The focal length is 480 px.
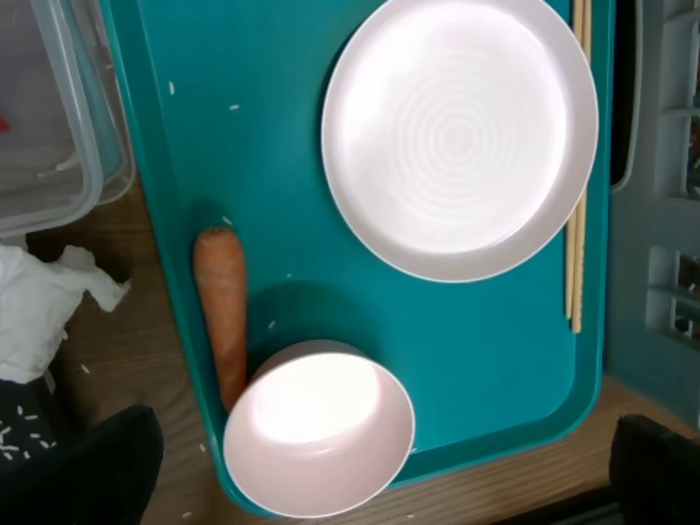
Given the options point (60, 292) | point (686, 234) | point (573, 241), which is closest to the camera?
point (60, 292)

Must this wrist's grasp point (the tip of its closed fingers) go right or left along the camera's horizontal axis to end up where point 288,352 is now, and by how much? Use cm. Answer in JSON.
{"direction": "left", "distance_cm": 4.6}

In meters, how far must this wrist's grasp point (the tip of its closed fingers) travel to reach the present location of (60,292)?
0.21

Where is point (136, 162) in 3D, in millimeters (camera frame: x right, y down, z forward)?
(-118, -56, 273)

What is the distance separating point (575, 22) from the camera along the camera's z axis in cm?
29.8

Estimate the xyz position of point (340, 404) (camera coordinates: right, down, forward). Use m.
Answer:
(-0.006, 0.100, 0.336)

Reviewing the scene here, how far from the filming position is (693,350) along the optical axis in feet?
0.93

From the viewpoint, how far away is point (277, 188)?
0.30 meters

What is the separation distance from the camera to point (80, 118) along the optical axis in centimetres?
18.3

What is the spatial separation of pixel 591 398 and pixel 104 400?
1.197 ft

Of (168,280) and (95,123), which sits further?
(168,280)

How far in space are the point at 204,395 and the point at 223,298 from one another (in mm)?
74

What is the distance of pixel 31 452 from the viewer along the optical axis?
319mm

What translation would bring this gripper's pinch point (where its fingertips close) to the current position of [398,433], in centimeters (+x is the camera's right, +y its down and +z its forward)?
(2.7, 8.2, 22.3)

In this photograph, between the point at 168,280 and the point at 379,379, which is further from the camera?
the point at 379,379

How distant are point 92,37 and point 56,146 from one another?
0.207 ft

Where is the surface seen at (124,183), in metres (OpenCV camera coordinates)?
(-0.126, -0.045, 0.277)

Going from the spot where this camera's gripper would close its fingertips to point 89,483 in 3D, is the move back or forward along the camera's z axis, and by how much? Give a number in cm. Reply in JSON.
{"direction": "back", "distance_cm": 1.8}

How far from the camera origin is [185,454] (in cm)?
34.3

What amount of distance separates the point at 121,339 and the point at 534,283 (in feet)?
0.95

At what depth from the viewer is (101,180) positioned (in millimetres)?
192

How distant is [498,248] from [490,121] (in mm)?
88

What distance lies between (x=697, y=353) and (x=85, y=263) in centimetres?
37.0

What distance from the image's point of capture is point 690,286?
28.8cm

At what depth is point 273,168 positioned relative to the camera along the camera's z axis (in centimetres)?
29.5

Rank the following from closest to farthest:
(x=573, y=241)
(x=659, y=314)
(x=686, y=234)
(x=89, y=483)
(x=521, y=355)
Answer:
(x=89, y=483) → (x=686, y=234) → (x=659, y=314) → (x=573, y=241) → (x=521, y=355)

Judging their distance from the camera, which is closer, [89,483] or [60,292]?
[89,483]
